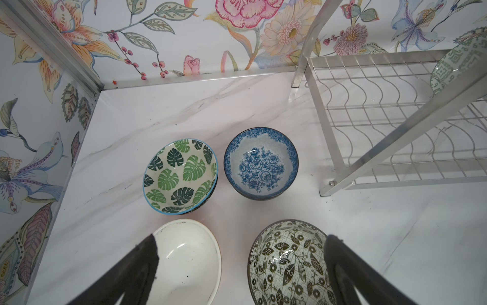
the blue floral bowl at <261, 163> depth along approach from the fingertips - 207 millimeters.
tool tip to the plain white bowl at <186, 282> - 237 millimeters.
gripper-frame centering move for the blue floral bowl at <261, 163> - Right by 37 millimeters and down by 77 millimeters.
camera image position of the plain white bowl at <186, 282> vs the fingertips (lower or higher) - Lower.
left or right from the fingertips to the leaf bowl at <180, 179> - Left.
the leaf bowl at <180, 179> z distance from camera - 311 millimeters.
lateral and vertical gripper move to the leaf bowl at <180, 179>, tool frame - Left by 111 millimeters and down by 100 millimeters.
